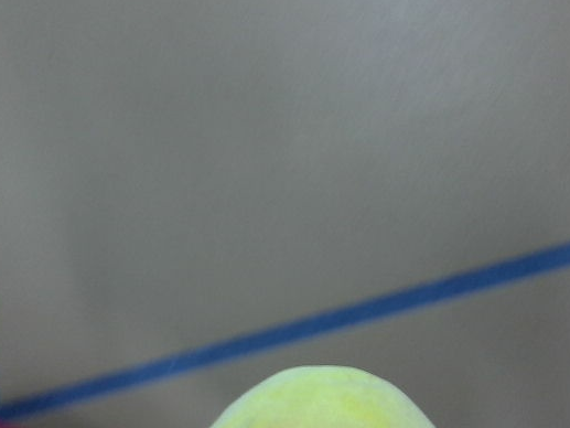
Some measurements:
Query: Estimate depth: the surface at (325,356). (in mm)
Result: 256
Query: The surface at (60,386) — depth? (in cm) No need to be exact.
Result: 27
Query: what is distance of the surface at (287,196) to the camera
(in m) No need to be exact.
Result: 0.28
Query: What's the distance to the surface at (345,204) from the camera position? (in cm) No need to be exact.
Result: 27
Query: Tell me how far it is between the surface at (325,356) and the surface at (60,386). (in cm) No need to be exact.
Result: 15
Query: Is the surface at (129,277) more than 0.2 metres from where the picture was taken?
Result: yes
